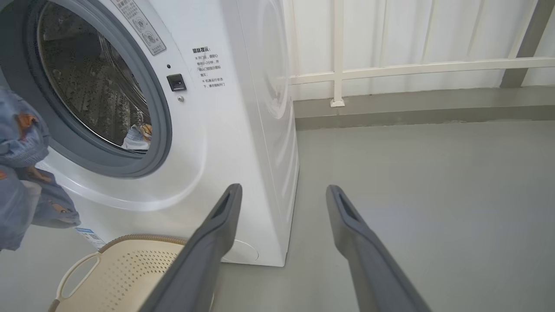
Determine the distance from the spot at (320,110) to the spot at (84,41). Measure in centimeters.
90.9cm
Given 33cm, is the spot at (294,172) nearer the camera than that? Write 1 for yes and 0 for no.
0
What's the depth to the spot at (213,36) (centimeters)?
23.7cm
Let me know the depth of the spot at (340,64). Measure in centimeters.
96.6cm
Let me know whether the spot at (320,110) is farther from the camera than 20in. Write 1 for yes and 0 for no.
1
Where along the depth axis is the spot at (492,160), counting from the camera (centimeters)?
69.6cm
